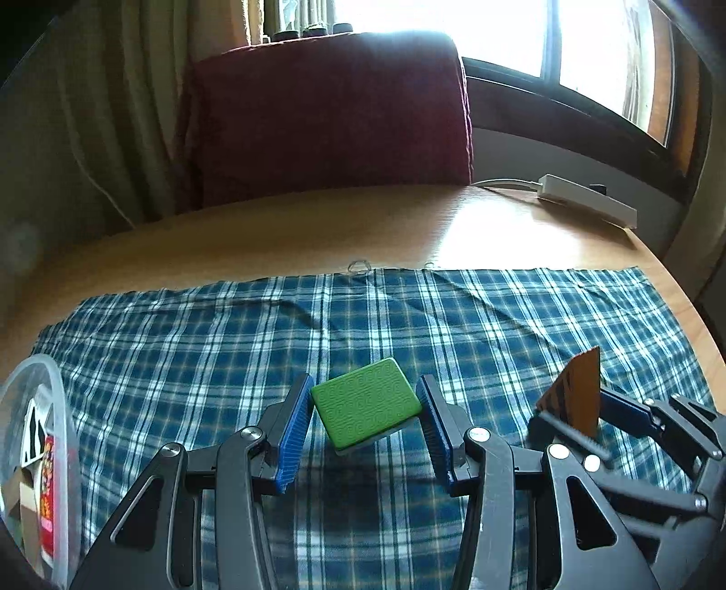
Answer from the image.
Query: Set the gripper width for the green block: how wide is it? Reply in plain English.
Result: Just about 36 millimetres.
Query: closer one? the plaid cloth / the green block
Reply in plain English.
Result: The nearer one is the green block.
